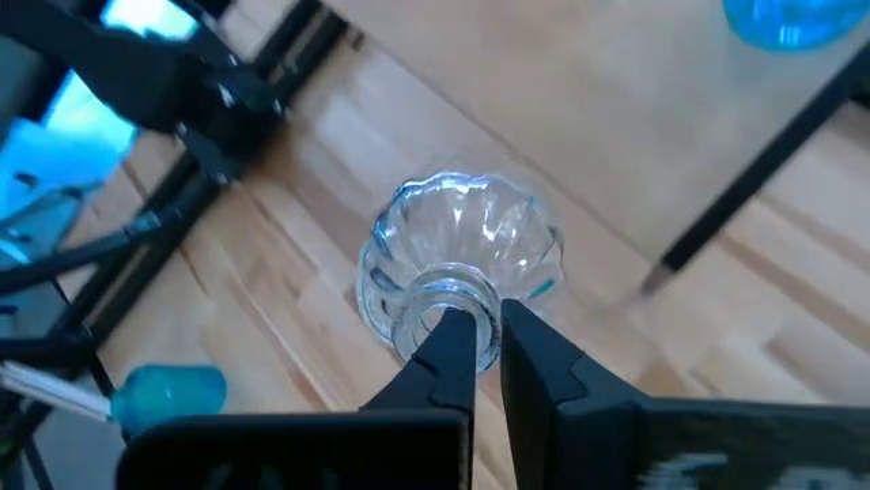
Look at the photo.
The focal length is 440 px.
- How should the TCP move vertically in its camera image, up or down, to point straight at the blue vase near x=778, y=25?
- up
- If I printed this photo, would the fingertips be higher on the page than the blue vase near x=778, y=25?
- no
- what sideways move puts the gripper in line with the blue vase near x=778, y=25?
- 0.148 metres right
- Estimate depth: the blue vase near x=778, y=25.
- 0.207 metres
